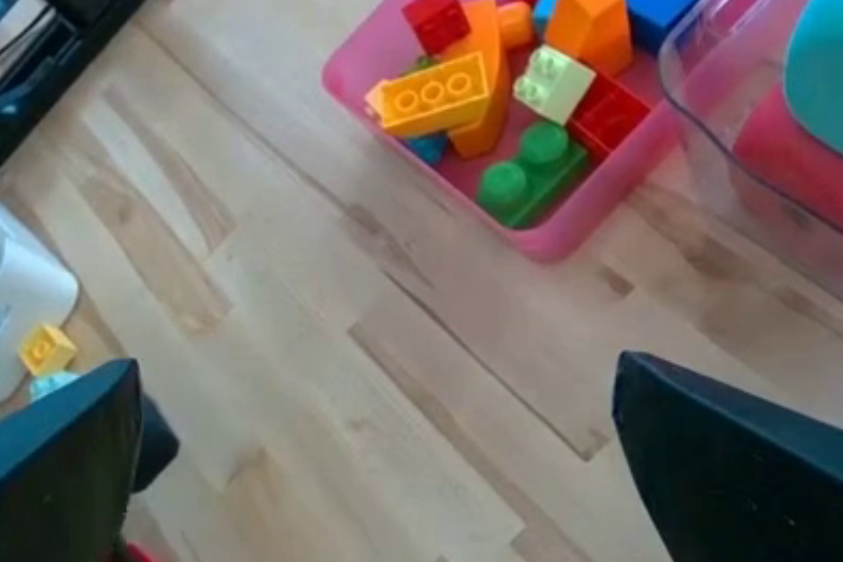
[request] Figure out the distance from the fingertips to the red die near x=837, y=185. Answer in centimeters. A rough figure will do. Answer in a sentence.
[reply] The separation between the fingertips and the red die near x=837, y=185 measures 26cm.
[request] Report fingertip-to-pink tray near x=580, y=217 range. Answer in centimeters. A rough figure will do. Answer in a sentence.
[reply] The gap from the gripper tips to the pink tray near x=580, y=217 is around 29cm.
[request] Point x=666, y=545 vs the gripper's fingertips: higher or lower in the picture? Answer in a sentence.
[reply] Point x=666, y=545 is lower in the picture.
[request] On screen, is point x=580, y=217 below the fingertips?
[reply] No.
